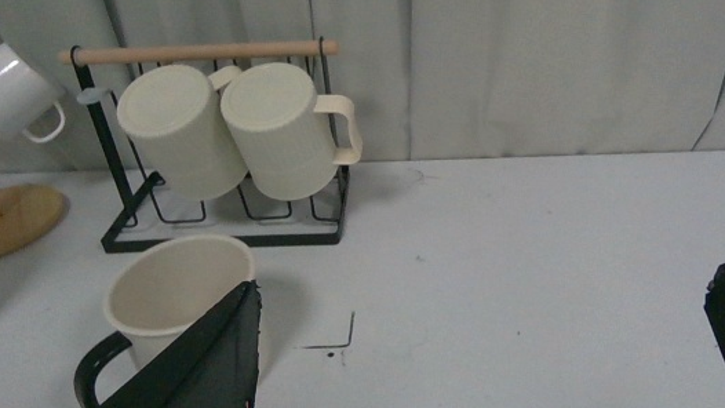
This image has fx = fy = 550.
**Question:** fingertips to the cup at (167, 294) under 0.16 meters? (Y/N)
**Answer:** N

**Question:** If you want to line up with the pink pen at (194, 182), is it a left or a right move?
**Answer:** Not in this picture

